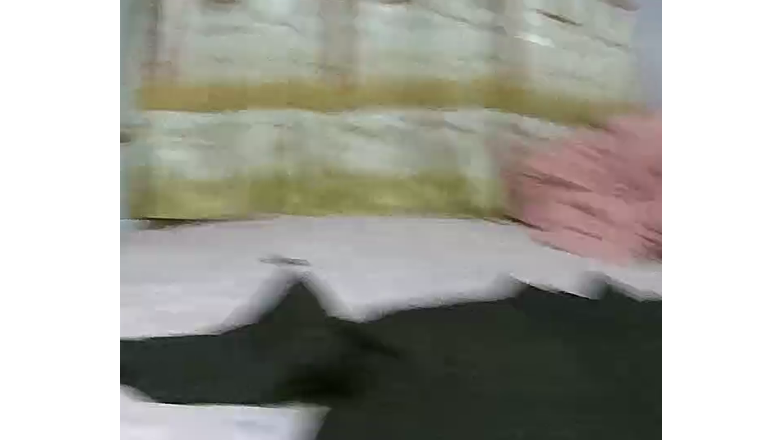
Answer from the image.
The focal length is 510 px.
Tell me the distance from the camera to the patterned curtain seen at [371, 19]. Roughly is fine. about 1.4 m
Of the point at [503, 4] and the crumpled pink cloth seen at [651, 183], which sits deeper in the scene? the point at [503, 4]
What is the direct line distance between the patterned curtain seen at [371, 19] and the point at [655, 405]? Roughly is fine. about 1.3 m
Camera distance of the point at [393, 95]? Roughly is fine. about 1.4 m
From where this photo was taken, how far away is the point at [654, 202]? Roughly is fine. about 1.1 m
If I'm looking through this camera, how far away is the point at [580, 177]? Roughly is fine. about 1.3 m
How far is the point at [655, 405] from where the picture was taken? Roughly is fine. about 0.4 m
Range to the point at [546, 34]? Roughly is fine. about 1.4 m
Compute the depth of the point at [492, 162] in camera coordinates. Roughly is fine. about 1.5 m
